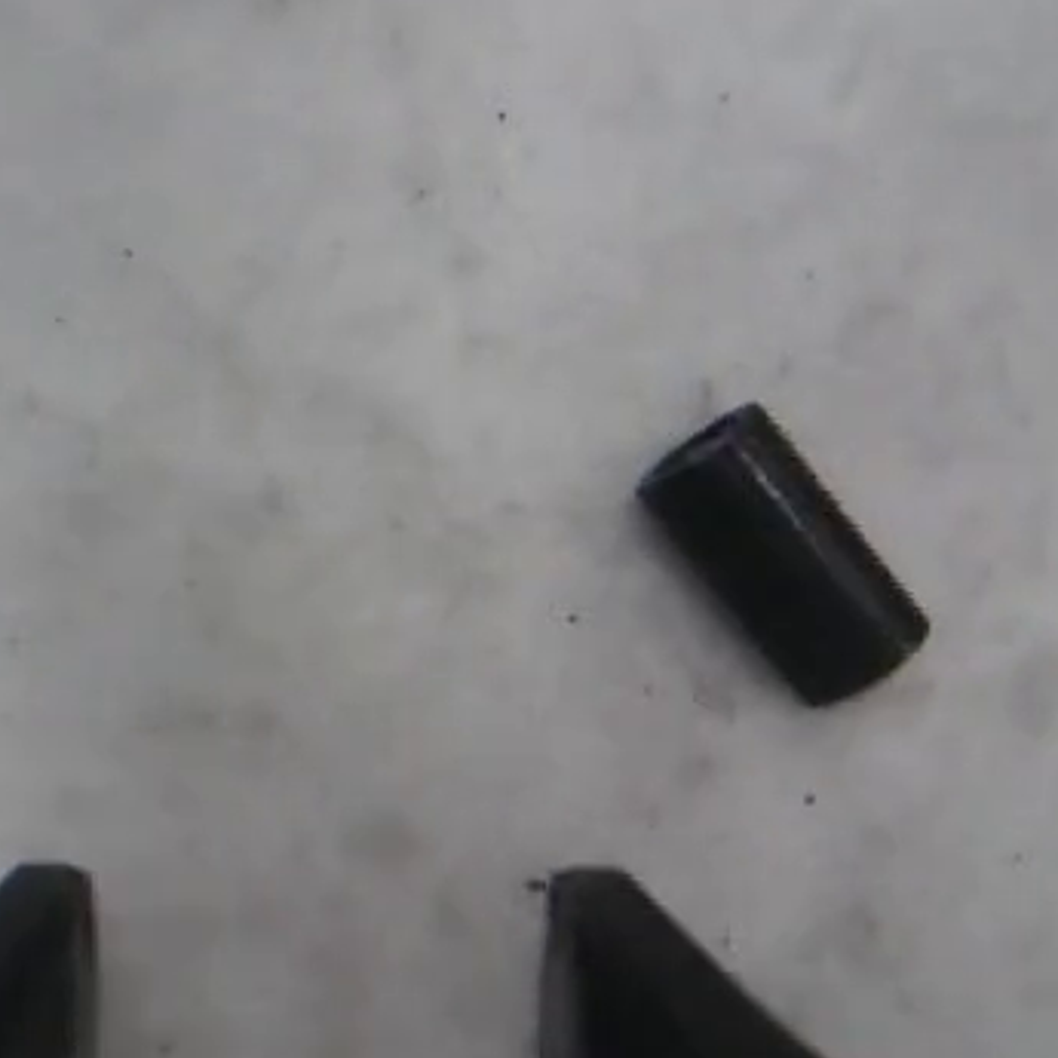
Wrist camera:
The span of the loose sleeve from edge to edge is 1.8 centimetres.
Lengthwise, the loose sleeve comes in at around 3.6 centimetres.
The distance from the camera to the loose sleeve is 17.5 centimetres.
